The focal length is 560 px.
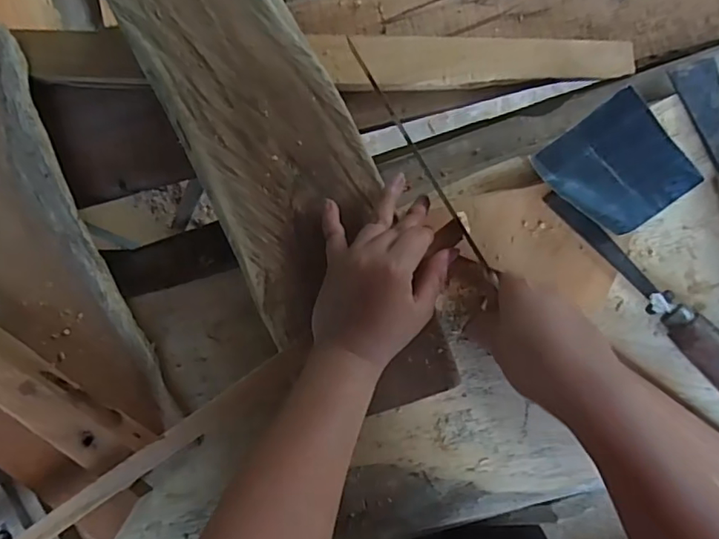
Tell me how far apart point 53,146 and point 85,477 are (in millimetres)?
300

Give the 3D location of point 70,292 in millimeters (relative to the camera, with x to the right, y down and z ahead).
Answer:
(-258, 22, 493)

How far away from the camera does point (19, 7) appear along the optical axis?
3.849 ft

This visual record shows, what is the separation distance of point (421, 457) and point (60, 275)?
1.165 ft

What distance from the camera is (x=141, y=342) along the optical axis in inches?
19.06

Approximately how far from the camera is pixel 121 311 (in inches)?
19.36

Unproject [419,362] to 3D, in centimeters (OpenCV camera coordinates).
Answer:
(4.5, 7.1, 41.5)

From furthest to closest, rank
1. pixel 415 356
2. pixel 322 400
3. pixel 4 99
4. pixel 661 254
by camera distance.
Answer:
pixel 4 99
pixel 661 254
pixel 415 356
pixel 322 400

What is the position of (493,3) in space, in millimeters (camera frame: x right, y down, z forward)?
(128, -255, 559)

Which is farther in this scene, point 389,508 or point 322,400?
point 389,508

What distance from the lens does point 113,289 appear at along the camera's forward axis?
49.8 centimetres

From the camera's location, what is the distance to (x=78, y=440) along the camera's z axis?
431 mm

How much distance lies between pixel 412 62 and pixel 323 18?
0.11 meters

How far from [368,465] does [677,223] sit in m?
0.33

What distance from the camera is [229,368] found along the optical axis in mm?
483

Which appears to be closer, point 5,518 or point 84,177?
point 5,518

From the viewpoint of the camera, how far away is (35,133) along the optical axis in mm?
513

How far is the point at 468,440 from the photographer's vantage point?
45.5 cm

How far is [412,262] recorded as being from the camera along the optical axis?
37.1cm

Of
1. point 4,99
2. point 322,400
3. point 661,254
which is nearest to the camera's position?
point 322,400

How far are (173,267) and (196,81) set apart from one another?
0.573ft

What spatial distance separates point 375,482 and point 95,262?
0.31 metres
